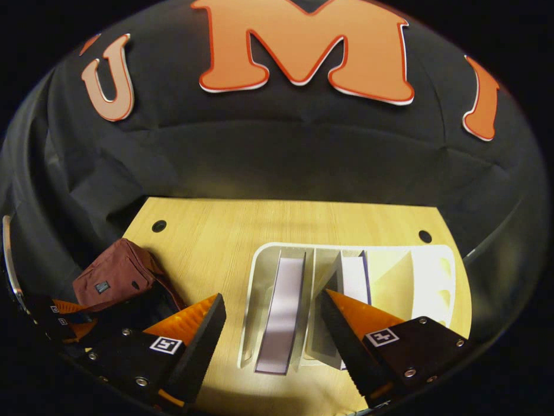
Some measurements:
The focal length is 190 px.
[request] Depth of the thin pale book at 282,310 from the viewer in cm?
[reply] 16.6 cm
[request] Depth of pixel 289,128 from the viewer in cm?
[reply] 32.2 cm
[request] Depth of pixel 171,232 from the viewer in cm?
[reply] 50.9 cm
